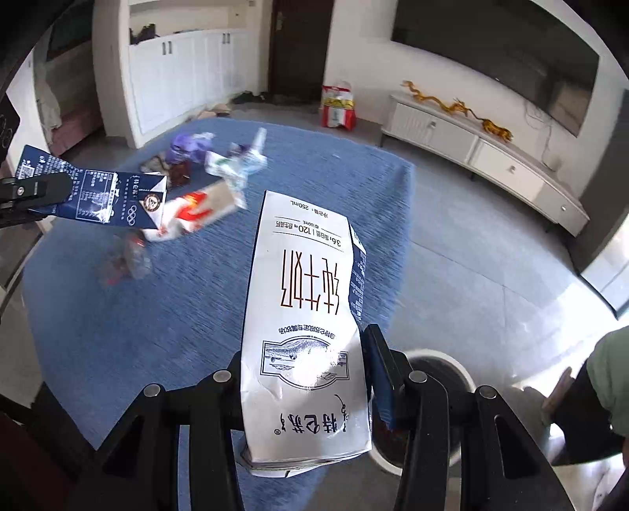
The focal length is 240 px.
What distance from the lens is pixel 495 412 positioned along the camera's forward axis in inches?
2.04

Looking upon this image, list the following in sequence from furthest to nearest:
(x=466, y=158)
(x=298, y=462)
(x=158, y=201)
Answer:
1. (x=466, y=158)
2. (x=158, y=201)
3. (x=298, y=462)

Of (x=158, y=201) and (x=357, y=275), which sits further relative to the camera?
(x=158, y=201)

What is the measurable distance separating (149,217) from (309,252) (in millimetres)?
130

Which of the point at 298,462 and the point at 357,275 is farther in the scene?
the point at 357,275

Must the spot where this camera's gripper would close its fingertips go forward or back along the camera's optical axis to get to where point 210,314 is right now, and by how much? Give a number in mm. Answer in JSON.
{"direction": "forward", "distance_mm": 71}

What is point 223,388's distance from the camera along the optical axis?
70mm

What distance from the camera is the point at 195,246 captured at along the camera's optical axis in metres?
0.245

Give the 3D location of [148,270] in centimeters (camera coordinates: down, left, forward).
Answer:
(0.2, 19.0, 21.9)

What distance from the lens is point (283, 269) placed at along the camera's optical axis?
0.104m

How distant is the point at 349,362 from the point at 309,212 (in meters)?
0.081

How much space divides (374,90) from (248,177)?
1708mm

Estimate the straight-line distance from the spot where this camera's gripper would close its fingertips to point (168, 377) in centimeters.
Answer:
14.2

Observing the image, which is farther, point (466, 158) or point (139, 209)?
point (466, 158)

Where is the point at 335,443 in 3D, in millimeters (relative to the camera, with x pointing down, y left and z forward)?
(63, -5, 70)

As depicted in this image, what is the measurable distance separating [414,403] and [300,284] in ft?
0.215

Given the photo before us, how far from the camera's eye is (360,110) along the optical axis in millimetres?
1627

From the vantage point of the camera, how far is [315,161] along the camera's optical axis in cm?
37.0

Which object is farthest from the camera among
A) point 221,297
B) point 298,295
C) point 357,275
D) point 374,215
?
point 374,215

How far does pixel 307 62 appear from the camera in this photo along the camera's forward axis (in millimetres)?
1879

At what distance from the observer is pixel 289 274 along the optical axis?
0.340ft

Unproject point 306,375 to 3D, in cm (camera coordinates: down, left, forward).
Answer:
(3.9, 0.5, 8.1)

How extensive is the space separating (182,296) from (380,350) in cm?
19.4

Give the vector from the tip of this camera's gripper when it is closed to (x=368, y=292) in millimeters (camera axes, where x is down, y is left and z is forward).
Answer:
(-13, -44, 97)

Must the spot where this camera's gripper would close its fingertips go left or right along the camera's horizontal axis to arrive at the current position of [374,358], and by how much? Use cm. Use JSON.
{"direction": "right", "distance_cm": 2.1}

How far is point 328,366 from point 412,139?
1669 mm

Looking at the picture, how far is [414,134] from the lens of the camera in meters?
1.331
